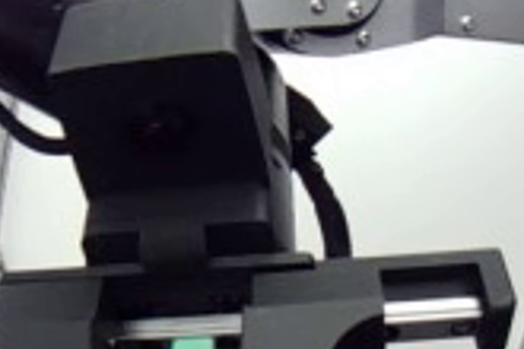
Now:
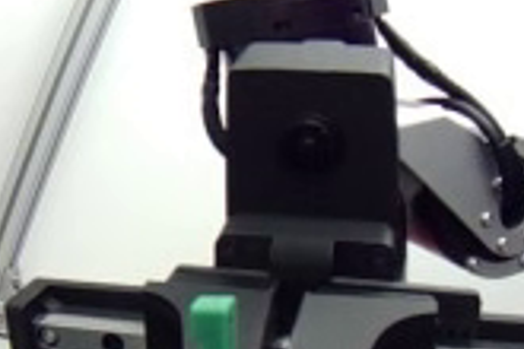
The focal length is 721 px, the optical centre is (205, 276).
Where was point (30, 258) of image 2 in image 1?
[7, 238]
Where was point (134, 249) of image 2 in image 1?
hidden
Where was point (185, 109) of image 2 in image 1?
hidden
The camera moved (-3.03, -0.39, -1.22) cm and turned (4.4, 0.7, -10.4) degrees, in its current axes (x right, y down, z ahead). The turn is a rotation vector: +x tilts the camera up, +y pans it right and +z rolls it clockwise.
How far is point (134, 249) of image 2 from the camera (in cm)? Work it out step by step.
In image 1: hidden, so can't triangulate
Depth ≈ 90.0 cm
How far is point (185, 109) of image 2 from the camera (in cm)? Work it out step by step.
In image 1: hidden, so can't triangulate
Depth ≈ 86.6 cm
